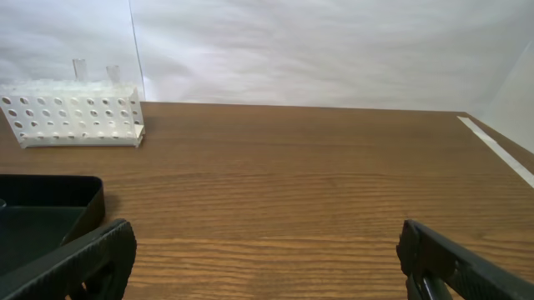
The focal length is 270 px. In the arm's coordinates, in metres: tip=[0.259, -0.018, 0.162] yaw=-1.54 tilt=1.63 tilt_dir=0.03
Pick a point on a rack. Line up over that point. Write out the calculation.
Rack: at (76, 118)
Where the gripper would land: below the image
Gap right in the image ≈ -0.305 m
Gap up in the image ≈ 0.293 m
Image right, in the arm's axes = (cos(yaw), sin(yaw)) = (cos(-1.54), sin(-1.54)) = (0.031, -1.000)
Image up, in the arm's axes = (-sin(yaw), cos(yaw)) = (1.000, 0.031)
Move = gap right × image right + gap up × image up = -0.305 × (0.031, -1.000) + 0.293 × (1.000, 0.031) = (0.284, 0.314) m
New position = tip + move = (0.259, -0.018) + (0.284, 0.314) = (0.543, 0.296) m
Distance to move = √(0.284² + 0.314²) = 0.423 m
Lined up to begin with (within 0.02 m)? 0.423 ≥ 0.02, so no
